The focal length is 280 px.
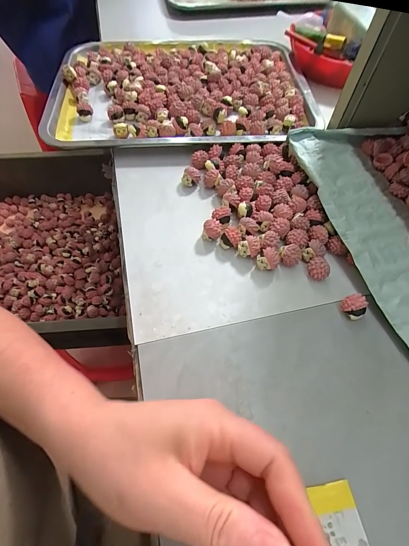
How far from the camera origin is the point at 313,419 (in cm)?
20.4

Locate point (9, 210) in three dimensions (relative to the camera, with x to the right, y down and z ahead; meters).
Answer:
(-0.489, -0.155, 0.707)

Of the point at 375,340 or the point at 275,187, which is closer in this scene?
the point at 375,340

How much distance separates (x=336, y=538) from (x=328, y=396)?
81 mm

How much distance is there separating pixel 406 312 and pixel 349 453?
12.1 cm

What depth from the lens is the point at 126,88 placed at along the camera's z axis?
404 millimetres

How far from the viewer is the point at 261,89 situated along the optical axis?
384mm

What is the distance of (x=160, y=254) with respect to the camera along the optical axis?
0.278 metres

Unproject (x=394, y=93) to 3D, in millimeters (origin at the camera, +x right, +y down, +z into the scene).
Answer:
(231, -217, 342)

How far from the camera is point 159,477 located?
5.25 inches

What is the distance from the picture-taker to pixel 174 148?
1.153 ft

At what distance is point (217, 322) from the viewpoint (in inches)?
9.64

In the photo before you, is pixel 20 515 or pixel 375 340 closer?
pixel 20 515

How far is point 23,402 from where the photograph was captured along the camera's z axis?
7.08 inches

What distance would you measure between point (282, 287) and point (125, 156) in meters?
0.250

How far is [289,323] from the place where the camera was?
0.246m

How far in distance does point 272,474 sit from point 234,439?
23 millimetres

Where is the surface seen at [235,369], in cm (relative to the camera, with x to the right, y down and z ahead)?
(2.5, 7.6, 22.4)

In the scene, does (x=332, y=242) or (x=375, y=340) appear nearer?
(x=375, y=340)

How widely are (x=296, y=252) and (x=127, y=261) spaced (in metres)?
0.162

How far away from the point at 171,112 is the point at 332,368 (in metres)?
0.355

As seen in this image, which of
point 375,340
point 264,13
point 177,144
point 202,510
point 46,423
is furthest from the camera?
point 264,13

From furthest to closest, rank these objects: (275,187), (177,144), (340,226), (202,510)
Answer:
(177,144) → (275,187) → (340,226) → (202,510)
